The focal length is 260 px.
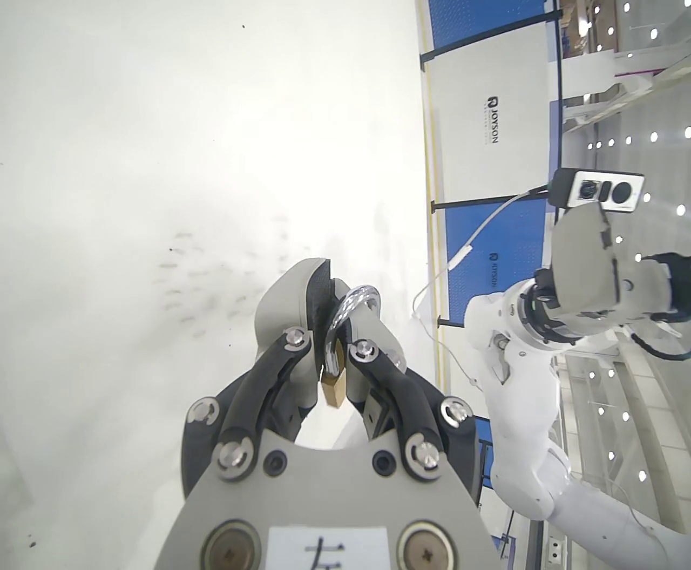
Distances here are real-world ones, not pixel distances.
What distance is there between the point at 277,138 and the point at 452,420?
0.200m

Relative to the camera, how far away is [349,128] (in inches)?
10.36

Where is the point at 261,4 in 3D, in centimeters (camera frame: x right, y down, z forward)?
(-5.1, -19.1, 16.0)

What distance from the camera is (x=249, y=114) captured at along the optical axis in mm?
164

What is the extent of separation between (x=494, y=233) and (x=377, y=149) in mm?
2398

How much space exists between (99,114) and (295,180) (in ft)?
0.411

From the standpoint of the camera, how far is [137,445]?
128 millimetres

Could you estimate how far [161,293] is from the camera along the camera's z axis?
0.434 feet

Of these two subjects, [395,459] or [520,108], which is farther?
[520,108]

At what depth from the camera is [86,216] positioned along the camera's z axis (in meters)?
0.104

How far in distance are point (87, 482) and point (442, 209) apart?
2.846m

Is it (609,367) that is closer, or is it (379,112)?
(379,112)

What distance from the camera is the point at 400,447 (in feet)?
0.207

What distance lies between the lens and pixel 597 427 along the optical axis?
3.281 meters

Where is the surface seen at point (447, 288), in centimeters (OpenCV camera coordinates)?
(115.1, 2.3, 264.6)

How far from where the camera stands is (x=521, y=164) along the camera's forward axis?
6.792 ft

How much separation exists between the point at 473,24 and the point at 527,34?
0.439 meters

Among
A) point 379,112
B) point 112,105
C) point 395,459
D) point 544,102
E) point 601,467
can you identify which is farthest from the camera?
point 601,467

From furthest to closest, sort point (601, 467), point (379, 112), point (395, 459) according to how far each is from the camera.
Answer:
point (601, 467) > point (379, 112) > point (395, 459)

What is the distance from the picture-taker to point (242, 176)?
0.542 feet

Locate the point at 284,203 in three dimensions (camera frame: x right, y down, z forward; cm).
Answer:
(-4.0, -6.4, 19.8)

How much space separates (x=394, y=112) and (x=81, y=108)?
359mm

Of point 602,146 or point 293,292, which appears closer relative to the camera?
point 293,292
